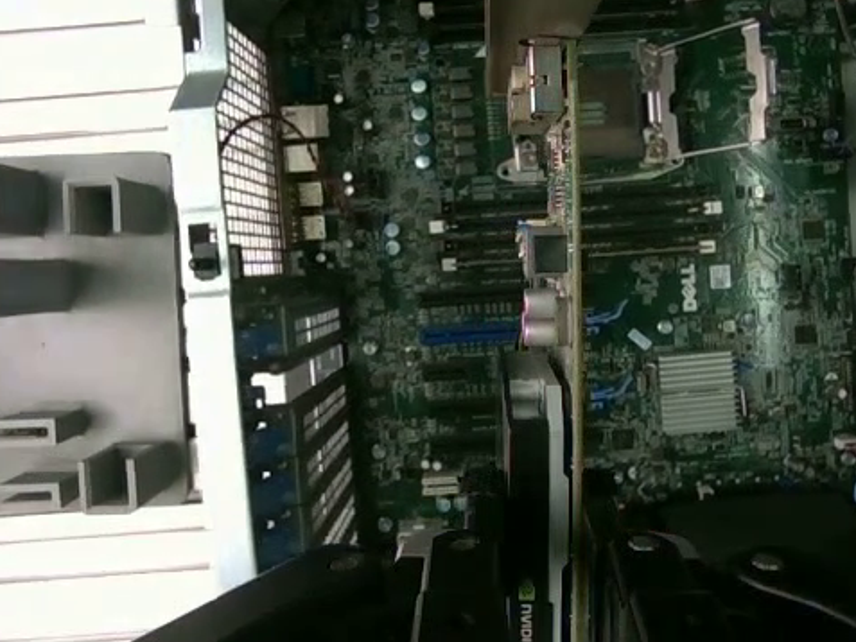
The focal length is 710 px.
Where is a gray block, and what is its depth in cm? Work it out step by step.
Position in the image: (112, 207)
Endpoints: (63, 207), (165, 207)
Size in the image = 165 − 63 = 102 px
Physical size ≈ 5.2 cm
Depth = focal length × physical size / size in the image = 710 × 5.2 / 102 = 36.2 cm
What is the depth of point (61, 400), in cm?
41.0
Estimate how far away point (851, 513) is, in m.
0.351
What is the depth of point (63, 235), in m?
0.408
